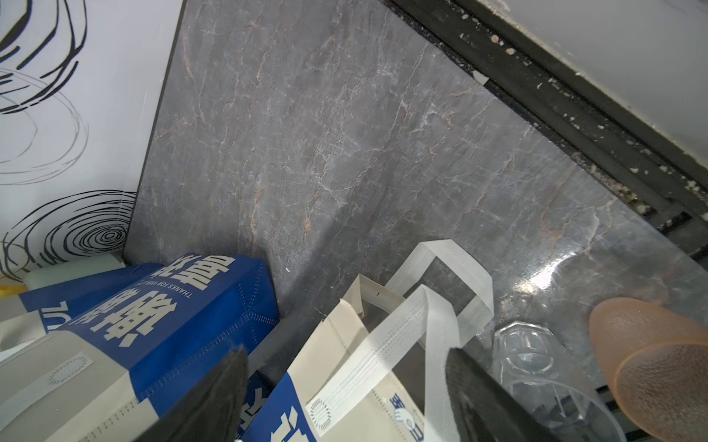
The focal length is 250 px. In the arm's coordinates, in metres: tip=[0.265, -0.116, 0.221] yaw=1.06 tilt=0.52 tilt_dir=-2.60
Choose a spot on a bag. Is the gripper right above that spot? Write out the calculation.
Bag: pixel (129, 356)
Where the gripper would land: (432, 228)
Gap right in the picture ≈ -0.258 m
Gap up in the picture ≈ -0.114 m
Picture right, in the arm's axes = (cos(yaw), sin(yaw)) = (cos(1.06), sin(1.06)) = (0.489, 0.872)
Picture up, in the arm's axes = (-sin(yaw), cos(yaw)) = (-0.872, 0.489)
Move = gap right × picture right + gap up × picture up = -0.258 × (0.489, 0.872) + (-0.114) × (-0.872, 0.489) = (-0.027, -0.281) m
Goal = tip + move = (0.265, -0.116) + (-0.027, -0.281) = (0.238, -0.397) m
Length of the move = √((-0.027)² + (-0.281)²) = 0.282 m
Lined up (within 0.02 m)? 0.282 ≥ 0.02, so no
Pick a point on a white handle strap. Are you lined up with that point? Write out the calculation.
White handle strap: pixel (475, 315)
Where the gripper would land: (432, 228)
Gap right in the picture ≈ 0.055 m
Gap up in the picture ≈ -0.090 m
Picture right, in the arm's axes = (cos(yaw), sin(yaw)) = (cos(1.06), sin(1.06)) = (0.489, 0.872)
Picture up, in the arm's axes = (-sin(yaw), cos(yaw)) = (-0.872, 0.489)
Move = gap right × picture right + gap up × picture up = 0.055 × (0.489, 0.872) + (-0.090) × (-0.872, 0.489) = (0.105, 0.004) m
Goal = tip + move = (0.265, -0.116) + (0.105, 0.004) = (0.370, -0.112) m
Length of the move = √(0.105² + 0.004²) = 0.105 m
Lined up (within 0.02 m)? 0.105 ≥ 0.02, so no
